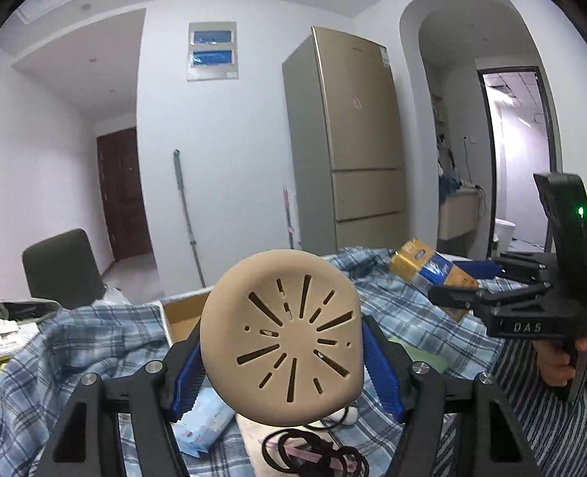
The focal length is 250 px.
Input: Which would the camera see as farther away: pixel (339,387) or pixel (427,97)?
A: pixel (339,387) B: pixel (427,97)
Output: B
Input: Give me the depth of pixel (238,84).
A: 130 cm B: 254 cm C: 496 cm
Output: A
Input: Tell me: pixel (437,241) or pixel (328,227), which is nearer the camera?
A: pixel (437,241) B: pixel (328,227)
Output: B
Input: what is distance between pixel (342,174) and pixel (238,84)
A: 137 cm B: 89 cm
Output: B
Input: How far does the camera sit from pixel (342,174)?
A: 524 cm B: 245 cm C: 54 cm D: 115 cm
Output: D
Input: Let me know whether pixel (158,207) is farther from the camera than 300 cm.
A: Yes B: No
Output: B
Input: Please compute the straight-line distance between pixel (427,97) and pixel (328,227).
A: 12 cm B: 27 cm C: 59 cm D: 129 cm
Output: D
